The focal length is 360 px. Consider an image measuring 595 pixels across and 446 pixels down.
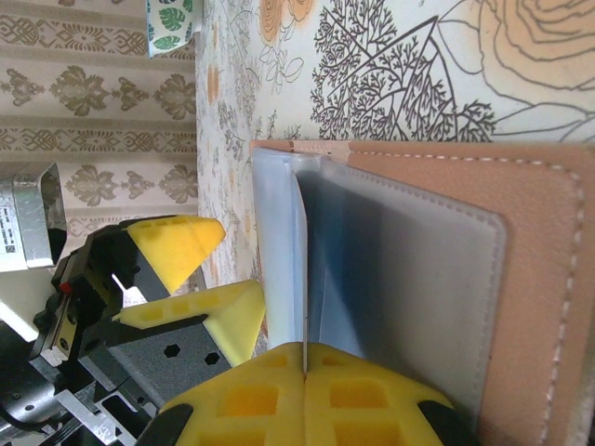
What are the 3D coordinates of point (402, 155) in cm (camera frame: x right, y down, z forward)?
(2.2, -1.4, 7.7)

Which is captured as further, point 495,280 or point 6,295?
point 6,295

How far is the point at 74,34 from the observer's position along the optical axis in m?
0.490

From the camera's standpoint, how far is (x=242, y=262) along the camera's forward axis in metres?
0.264

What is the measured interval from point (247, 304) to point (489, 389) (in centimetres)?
11.9

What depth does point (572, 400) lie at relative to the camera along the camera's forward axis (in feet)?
0.158

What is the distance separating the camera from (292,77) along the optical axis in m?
0.146

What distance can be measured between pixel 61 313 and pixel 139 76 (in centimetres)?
46.5

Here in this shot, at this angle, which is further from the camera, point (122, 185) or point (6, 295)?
point (122, 185)

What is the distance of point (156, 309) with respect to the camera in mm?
154

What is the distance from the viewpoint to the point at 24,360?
0.166 metres

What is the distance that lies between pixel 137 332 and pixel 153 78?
504 millimetres

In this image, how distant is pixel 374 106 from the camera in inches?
3.63

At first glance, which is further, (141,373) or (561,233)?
(141,373)

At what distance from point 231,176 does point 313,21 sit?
0.556 ft

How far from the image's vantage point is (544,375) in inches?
2.01

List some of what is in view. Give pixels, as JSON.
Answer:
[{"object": "thin credit card", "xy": [303, 269]}]

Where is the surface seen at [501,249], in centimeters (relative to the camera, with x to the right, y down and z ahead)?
(3.1, 0.4, 5.5)
